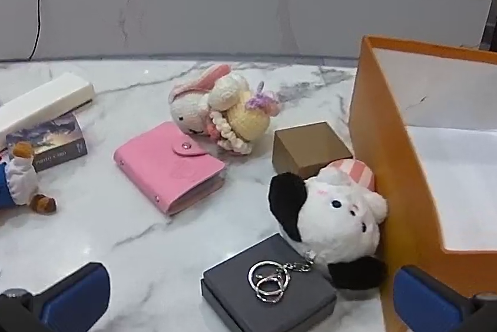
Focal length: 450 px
Suppose the robot picks up the black-and-white plush, then the pink wallet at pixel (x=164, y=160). Which way does its hand move between the picks, right or left? -> left
If the wrist turned the camera toward the black-and-white plush, would it be turning left or right? -> right
With y measured upward from the image's bottom edge, is the y of the black-and-white plush less than the y of the pink wallet? -> yes
